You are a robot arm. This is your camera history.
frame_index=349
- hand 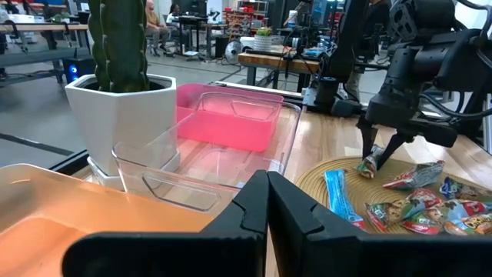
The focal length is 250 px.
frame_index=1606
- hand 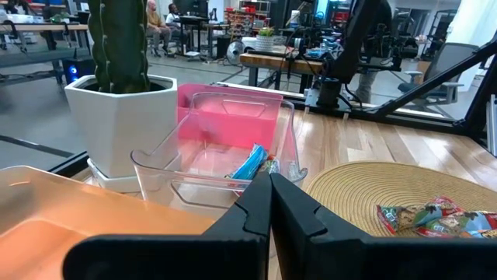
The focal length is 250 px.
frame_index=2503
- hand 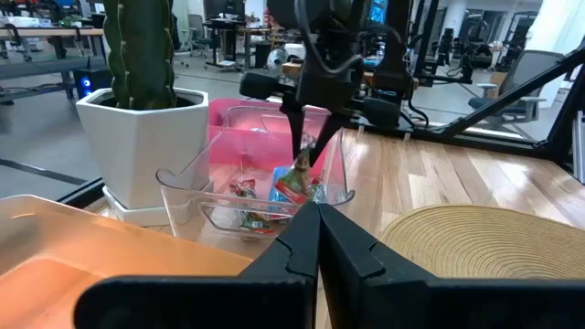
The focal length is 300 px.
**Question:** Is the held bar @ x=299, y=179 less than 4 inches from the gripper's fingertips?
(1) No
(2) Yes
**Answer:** 1

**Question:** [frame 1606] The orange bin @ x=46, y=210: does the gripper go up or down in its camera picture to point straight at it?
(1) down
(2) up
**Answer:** 1

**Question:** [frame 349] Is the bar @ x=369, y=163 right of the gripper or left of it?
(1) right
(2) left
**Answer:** 1

